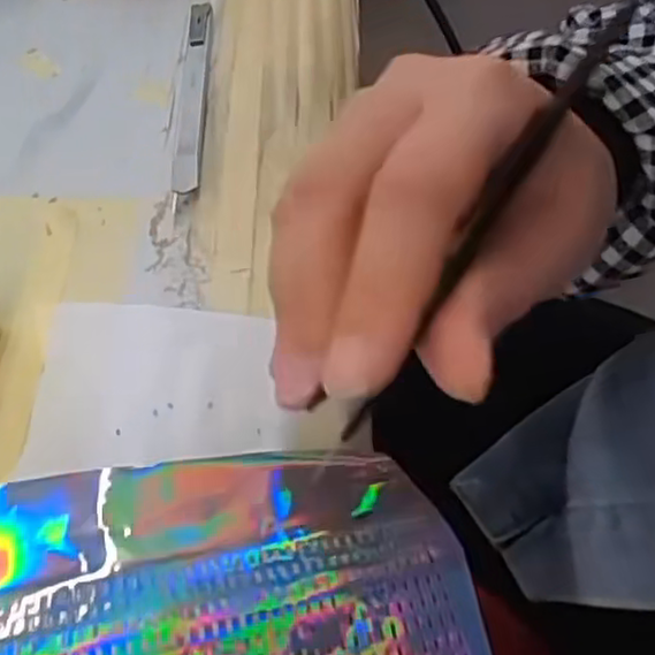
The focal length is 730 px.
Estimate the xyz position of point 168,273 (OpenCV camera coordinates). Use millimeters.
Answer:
(-61, -21, 271)

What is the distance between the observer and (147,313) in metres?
0.260

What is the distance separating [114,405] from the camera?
243mm

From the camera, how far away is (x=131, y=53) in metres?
0.329

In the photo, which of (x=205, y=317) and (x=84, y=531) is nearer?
(x=84, y=531)

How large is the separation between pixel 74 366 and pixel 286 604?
0.117 metres

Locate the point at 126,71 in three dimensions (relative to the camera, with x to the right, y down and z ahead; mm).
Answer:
(-97, -122, 324)

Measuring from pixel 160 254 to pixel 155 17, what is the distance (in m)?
0.153

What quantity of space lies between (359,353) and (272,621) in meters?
0.061

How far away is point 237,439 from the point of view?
0.788ft

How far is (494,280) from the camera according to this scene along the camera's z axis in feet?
0.568

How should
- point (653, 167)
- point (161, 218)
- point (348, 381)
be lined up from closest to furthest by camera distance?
point (348, 381)
point (653, 167)
point (161, 218)

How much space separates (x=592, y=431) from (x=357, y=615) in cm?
18.3

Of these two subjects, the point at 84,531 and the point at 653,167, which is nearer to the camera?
the point at 84,531

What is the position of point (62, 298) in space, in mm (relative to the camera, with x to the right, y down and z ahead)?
(-99, -10, 261)

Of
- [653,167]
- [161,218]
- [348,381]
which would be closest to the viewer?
[348,381]

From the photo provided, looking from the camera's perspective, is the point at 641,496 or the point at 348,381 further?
the point at 641,496

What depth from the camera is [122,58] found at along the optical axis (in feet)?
1.073

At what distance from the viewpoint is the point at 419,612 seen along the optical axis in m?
0.182

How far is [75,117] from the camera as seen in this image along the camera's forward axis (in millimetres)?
312

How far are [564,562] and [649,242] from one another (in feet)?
0.455

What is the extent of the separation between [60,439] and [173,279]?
0.229 feet

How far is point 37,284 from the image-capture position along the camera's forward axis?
0.860ft
